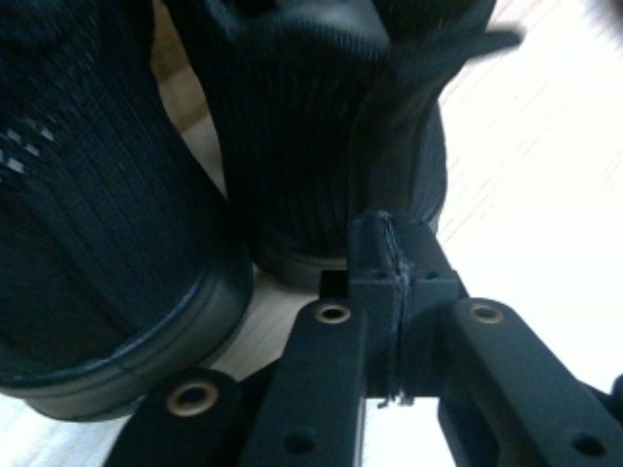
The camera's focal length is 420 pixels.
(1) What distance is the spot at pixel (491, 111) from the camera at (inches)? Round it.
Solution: 8 in
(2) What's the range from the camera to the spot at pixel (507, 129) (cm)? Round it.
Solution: 20 cm
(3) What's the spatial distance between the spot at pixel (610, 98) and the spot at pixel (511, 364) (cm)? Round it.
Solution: 21 cm
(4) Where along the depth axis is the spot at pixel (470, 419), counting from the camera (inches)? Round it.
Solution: 3 in
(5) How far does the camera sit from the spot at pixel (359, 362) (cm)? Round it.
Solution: 6 cm
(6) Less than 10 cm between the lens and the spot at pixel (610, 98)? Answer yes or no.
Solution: No
